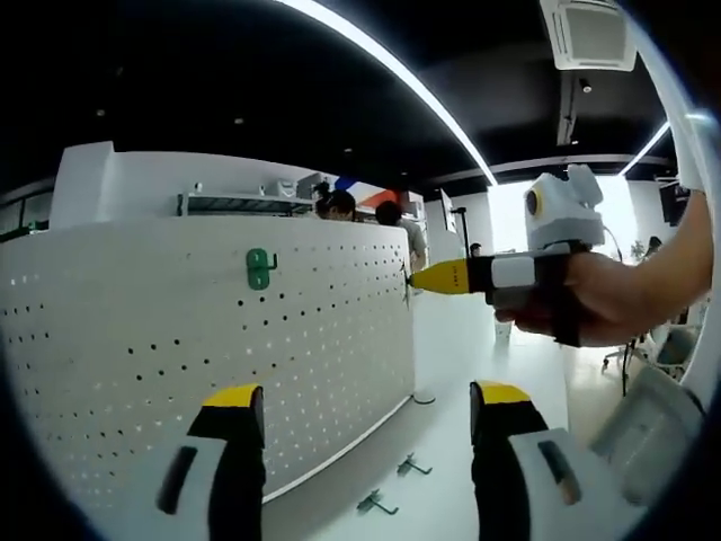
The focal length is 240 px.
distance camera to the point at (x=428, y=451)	11.8 in
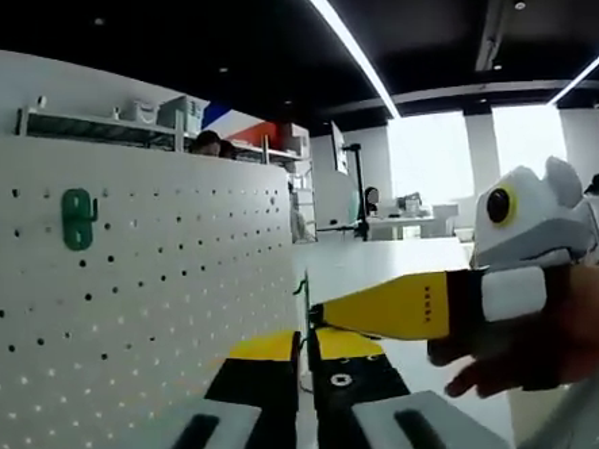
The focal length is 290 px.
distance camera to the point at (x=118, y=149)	7.6 in
